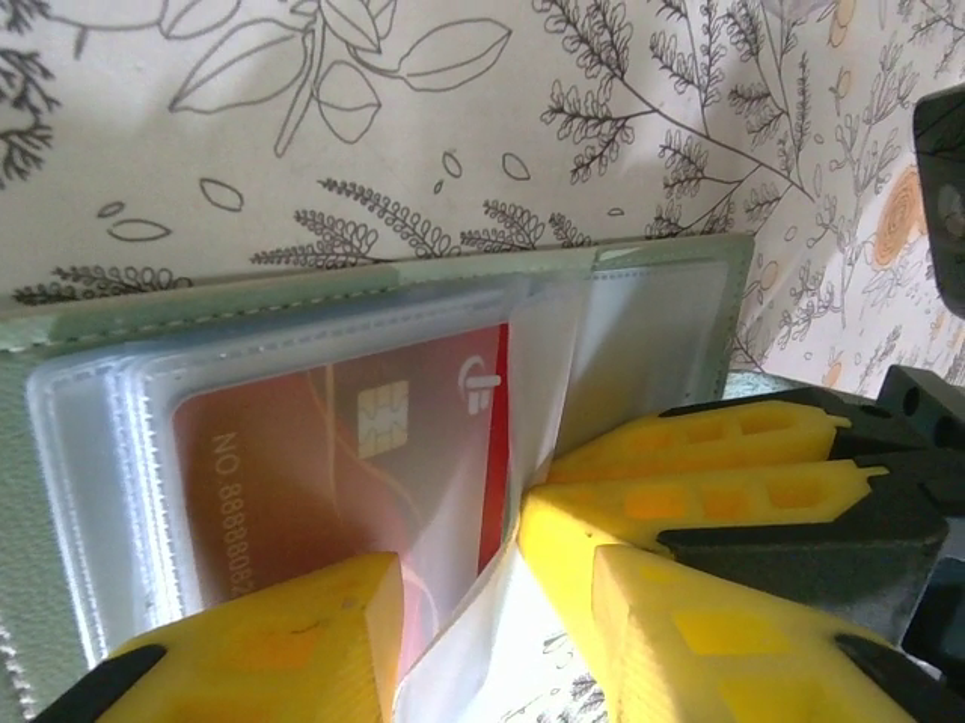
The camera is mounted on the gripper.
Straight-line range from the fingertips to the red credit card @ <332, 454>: 3.4 centimeters.
